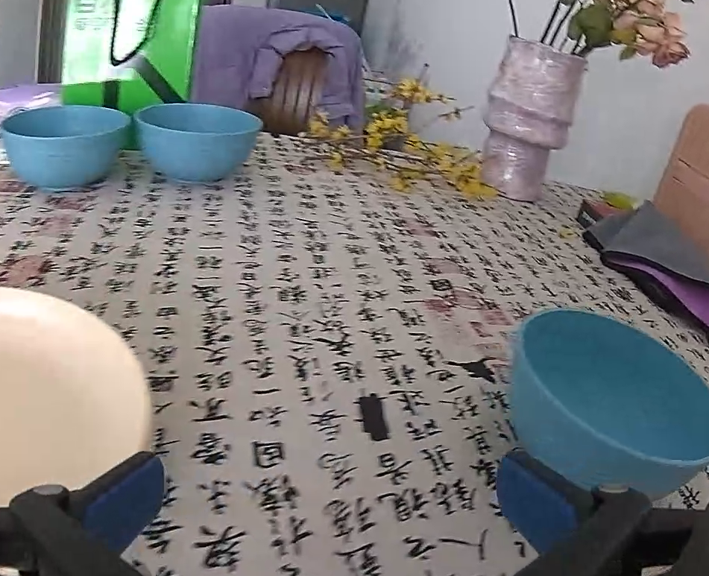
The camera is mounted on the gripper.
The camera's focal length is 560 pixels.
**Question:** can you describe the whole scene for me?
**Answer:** a table is covered with a cloth printed with rows of chinese characters, and there are blue bowls and a cream-colored round item on it. towards the back there's a pinkish vase with flowers, some yellow blossoms lying on the table and a bright green bag. a chair with something purple draped over it stands behind the table.

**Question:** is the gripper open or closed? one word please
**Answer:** open

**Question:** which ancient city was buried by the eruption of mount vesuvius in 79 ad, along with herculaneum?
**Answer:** pompeii

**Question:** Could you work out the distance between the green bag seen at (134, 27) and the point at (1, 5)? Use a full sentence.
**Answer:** The estimated distance from the point at (1, 5) to the green bag seen at (134, 27) is 2498 millimeters.

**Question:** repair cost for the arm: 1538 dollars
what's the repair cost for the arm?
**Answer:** the repair cost for the arm is 1538 dollars.

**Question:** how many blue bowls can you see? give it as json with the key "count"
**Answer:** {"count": 3}

